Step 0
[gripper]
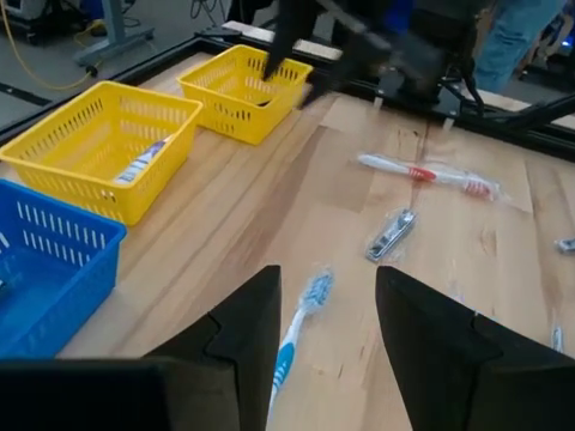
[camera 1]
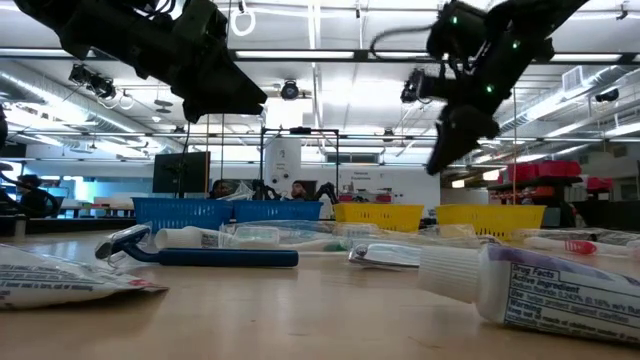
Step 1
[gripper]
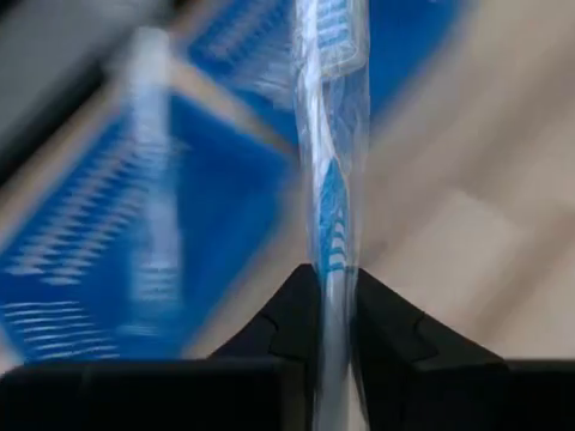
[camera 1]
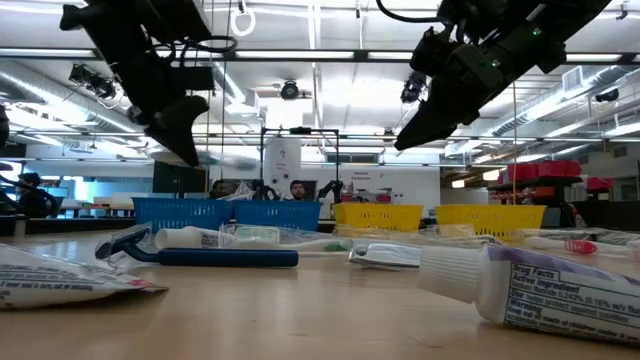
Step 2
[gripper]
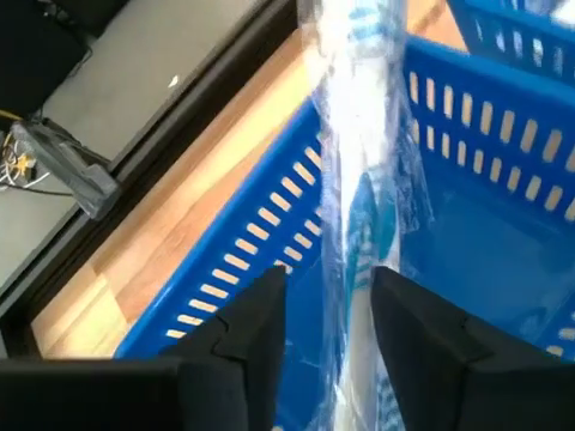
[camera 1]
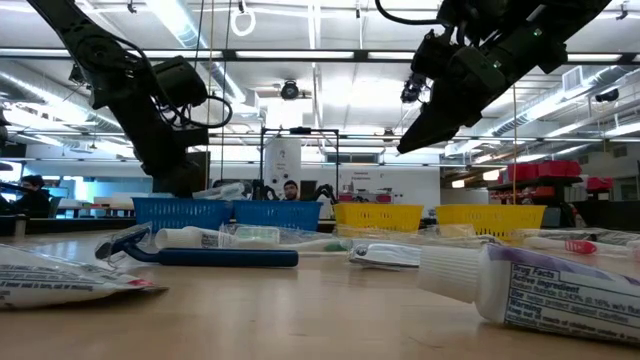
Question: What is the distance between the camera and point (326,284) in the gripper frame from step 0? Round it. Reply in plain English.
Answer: About 31 cm from the camera.

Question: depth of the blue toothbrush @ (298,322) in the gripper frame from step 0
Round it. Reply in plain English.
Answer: About 29 cm.

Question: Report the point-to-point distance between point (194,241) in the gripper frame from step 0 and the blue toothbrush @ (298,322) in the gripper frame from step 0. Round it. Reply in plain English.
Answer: 12 cm or so.

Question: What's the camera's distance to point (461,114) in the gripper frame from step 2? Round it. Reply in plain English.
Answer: Looks like 13 cm.

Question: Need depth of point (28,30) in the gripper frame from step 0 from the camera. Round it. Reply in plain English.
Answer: The depth is 247 cm.

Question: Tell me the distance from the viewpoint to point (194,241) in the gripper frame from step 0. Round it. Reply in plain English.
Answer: The camera is 33 cm from point (194,241) in the gripper frame from step 0.

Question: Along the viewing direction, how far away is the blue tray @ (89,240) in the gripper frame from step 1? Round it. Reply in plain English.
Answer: Approximately 24 cm.

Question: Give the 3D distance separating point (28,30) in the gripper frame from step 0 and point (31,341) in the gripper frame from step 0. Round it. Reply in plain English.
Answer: Around 298 cm.

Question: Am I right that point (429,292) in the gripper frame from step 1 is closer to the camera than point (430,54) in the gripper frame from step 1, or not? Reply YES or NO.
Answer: YES

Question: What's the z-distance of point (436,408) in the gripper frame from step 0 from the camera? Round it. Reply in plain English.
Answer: About 7 cm.

